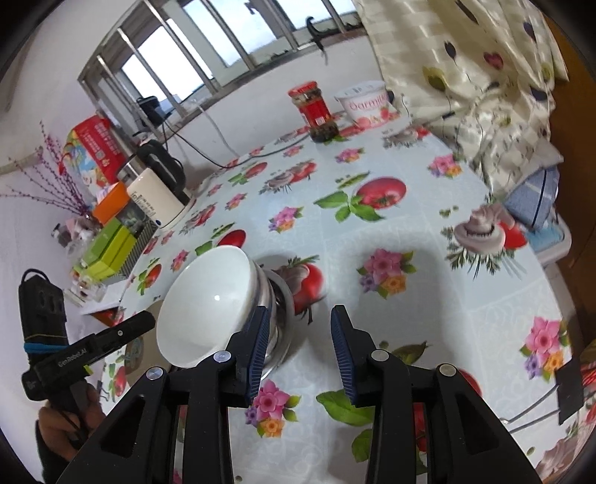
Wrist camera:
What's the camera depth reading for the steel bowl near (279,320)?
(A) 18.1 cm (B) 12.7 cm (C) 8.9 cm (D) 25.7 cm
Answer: (A) 18.1 cm
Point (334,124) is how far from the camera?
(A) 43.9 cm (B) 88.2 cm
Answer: (A) 43.9 cm
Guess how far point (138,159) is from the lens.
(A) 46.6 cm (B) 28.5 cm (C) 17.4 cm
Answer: (A) 46.6 cm
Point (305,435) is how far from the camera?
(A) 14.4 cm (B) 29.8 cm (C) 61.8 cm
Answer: (A) 14.4 cm
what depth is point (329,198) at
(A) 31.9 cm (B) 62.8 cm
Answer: (A) 31.9 cm
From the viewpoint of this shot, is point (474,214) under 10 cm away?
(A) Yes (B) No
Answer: (B) No
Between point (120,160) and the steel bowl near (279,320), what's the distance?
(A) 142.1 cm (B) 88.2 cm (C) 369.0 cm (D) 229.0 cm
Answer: (B) 88.2 cm
